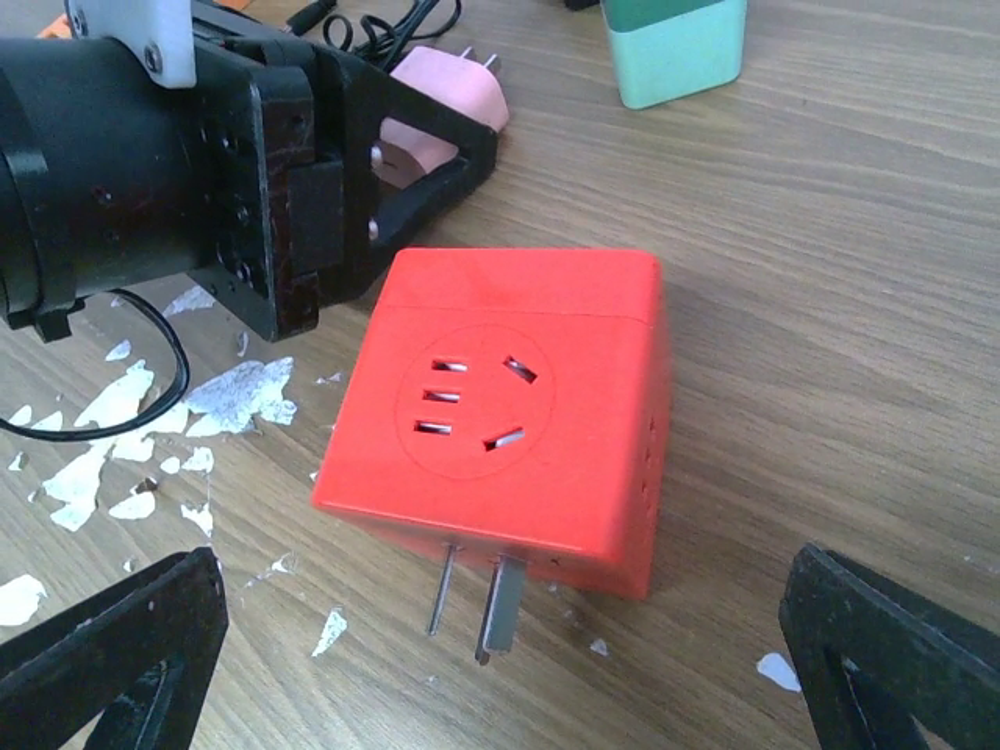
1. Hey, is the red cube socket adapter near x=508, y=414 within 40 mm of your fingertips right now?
Yep.
